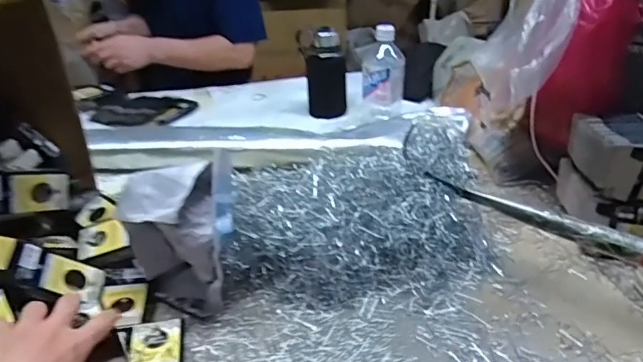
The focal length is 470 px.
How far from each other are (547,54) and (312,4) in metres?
1.93

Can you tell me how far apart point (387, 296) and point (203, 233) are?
0.22 meters

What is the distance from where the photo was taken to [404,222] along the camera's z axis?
1.783ft

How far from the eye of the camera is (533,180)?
2.374 ft

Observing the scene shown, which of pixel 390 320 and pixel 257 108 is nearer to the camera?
pixel 390 320

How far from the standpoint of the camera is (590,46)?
580mm

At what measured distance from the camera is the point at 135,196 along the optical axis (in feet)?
1.60

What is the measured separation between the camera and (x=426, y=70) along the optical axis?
1.17 metres

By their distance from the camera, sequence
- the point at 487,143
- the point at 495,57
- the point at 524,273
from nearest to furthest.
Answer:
1. the point at 524,273
2. the point at 495,57
3. the point at 487,143

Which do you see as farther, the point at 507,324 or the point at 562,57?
the point at 562,57

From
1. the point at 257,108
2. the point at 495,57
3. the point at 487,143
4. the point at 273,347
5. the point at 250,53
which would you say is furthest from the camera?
the point at 250,53

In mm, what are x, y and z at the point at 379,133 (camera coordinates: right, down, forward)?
(95, -78, 777)

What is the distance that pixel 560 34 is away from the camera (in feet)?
1.87

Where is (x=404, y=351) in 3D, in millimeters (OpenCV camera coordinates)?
(83, 169, 470)

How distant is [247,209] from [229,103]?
58.3 centimetres

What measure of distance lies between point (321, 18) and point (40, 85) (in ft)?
6.32

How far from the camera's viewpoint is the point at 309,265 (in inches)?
20.86

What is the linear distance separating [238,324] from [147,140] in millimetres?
416

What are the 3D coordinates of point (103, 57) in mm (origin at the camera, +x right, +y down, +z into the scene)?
(-504, -287, 1096)

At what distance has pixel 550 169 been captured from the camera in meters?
0.67

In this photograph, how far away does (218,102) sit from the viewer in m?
1.08

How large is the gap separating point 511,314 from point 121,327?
0.41 metres

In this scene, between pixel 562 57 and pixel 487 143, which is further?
pixel 487 143
